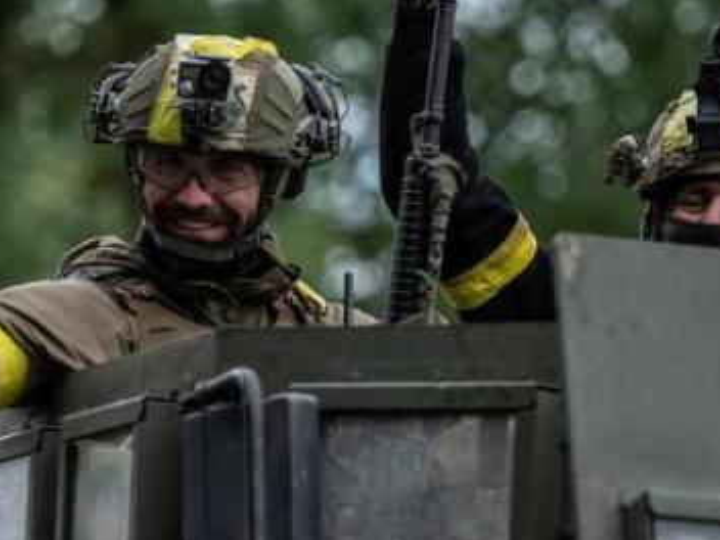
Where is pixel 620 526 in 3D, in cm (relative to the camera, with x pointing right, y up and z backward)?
(47, -46, -1525)

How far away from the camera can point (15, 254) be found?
4088 centimetres

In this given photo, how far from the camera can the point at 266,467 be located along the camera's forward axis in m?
15.7

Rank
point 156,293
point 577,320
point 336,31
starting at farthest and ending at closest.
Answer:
point 336,31
point 156,293
point 577,320

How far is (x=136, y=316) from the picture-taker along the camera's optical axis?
716 inches

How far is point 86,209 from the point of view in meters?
42.8

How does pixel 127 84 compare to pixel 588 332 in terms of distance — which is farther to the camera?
pixel 127 84

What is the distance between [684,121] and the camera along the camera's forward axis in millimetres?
19919

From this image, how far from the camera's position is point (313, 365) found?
1622cm

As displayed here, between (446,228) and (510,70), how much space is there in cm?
2507

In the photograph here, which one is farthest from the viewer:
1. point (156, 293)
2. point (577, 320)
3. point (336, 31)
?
point (336, 31)

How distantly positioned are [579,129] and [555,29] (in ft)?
2.11

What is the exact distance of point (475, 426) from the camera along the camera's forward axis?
1592 cm

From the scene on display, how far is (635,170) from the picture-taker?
20498 millimetres

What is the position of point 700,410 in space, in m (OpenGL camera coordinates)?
(0.62, -0.26, -15.52)

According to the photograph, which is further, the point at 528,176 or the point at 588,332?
the point at 528,176

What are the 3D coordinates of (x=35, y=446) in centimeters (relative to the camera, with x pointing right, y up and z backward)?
(-66, -36, -1737)

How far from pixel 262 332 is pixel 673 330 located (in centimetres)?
108

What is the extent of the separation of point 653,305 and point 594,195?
2729 centimetres

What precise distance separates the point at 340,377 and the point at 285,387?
13cm

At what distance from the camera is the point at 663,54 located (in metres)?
43.1

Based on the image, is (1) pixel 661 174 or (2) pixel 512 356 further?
(1) pixel 661 174

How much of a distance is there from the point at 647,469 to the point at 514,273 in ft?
15.3
